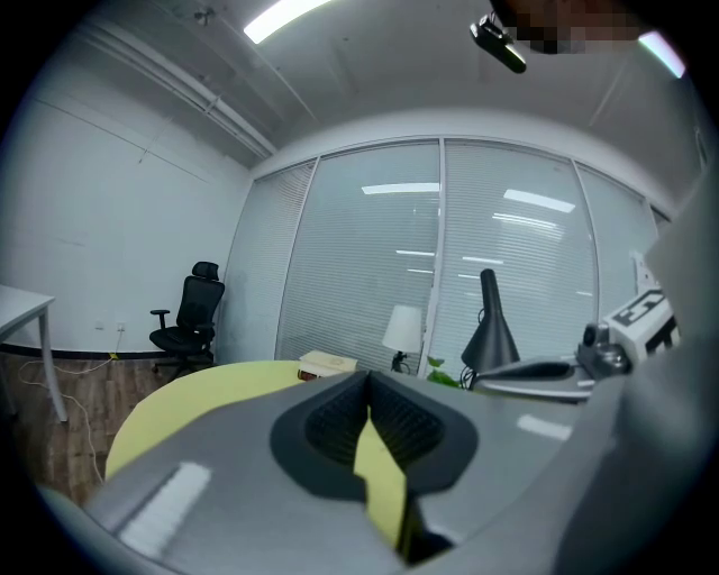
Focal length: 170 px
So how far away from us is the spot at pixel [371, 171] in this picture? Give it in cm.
around 117.2 centimetres
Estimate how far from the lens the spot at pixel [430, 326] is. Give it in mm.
around 877 millimetres
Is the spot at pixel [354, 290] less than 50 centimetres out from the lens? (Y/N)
N
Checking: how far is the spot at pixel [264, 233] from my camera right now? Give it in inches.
around 59.5 inches
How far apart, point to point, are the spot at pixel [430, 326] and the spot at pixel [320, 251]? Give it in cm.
around 89.7 centimetres
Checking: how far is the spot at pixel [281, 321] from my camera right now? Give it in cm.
around 125.3 centimetres
